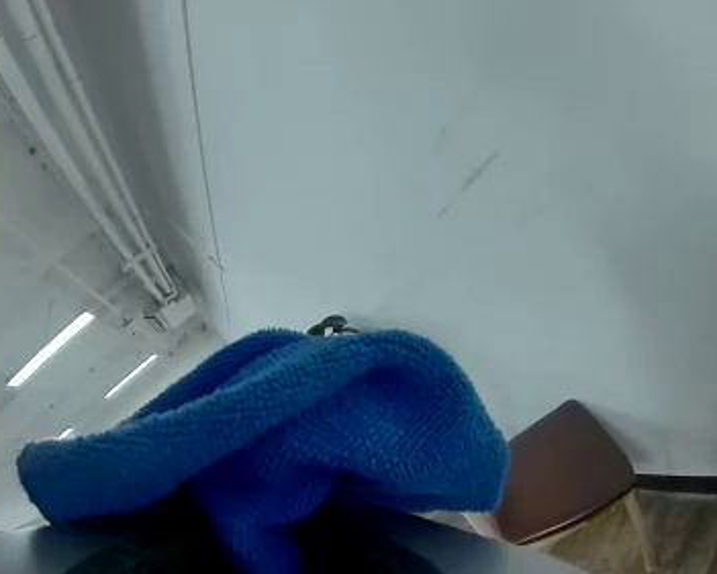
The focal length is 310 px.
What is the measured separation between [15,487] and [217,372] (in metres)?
6.29

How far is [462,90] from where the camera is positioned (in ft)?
2.05

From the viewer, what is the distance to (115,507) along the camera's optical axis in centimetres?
4.5

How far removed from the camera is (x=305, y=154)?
1050 mm

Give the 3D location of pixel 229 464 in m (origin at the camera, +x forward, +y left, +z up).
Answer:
(0.067, 0.032, -0.046)

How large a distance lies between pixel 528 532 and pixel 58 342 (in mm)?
3594

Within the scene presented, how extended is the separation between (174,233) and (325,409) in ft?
11.71

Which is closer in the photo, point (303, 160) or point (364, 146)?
point (364, 146)

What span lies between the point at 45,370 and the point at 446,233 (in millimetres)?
4833

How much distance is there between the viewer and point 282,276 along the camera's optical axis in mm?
1834

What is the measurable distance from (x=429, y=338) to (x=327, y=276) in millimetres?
554

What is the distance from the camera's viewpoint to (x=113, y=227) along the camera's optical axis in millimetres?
1942

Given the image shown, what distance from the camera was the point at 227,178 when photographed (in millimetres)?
1517

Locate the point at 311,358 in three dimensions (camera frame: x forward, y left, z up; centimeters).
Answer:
(7.7, 1.2, -1.8)

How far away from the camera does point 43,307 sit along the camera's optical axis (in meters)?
2.25

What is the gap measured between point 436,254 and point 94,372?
17.858ft

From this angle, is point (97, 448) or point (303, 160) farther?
point (303, 160)

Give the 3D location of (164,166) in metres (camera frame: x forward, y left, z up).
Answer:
(1.985, 1.378, 0.970)

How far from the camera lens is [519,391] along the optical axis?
1021mm

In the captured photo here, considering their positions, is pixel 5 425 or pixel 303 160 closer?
pixel 303 160

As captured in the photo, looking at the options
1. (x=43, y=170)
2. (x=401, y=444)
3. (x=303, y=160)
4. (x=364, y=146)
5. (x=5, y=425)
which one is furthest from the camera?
(x=5, y=425)

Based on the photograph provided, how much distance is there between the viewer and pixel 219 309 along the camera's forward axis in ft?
12.40

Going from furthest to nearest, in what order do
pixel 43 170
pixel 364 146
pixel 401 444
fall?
pixel 43 170, pixel 364 146, pixel 401 444
